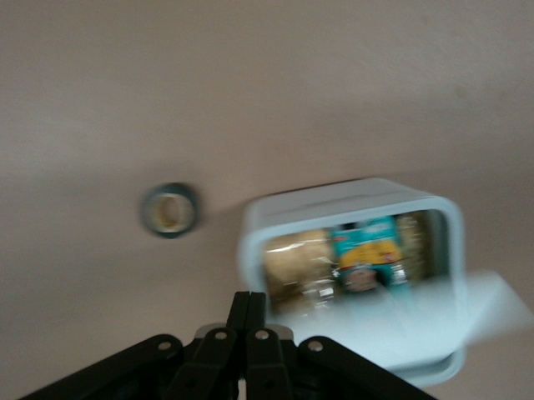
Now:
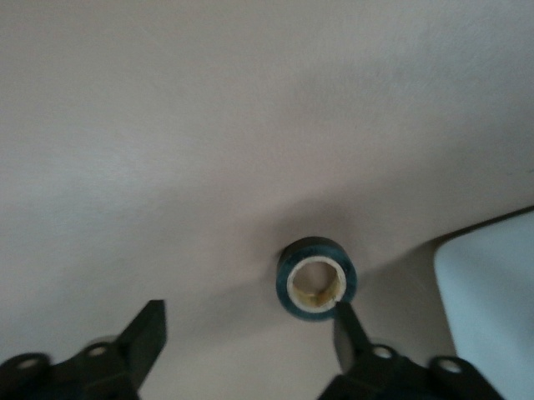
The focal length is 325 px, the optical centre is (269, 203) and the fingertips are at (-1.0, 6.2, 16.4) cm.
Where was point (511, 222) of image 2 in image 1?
[297, 191]
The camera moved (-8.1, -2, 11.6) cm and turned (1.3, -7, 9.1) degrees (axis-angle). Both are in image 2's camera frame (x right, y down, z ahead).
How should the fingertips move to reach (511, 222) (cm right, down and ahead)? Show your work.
Match in image 1: (297, 191)
Lens distortion: small
Corrected for the turn = (297, 191) rotated by (-1.3, 7, -9.1) degrees = (336, 191)
Parallax in x = 336 - 511 = -175 px
Pixels from centre = 336 - 269 = 67 px
Depth = (focal length · move right - pixels from centre · move ahead) / parallax = (325 · (-8.1) - 67 · 11.6) / (-175) = (-2632.5 - 777.2) / (-175) = -3409.7 / (-175) = 19.5 cm
Right of the camera ≈ 14.7 cm
Down from the camera ≈ 1.1 cm
Offset = (right, down, depth) - fingertips = (14.7, 1.1, 19.5) - (-1.0, 6.2, 16.4) = (15.7, -5.1, 3.1) cm
Between the fingers? no
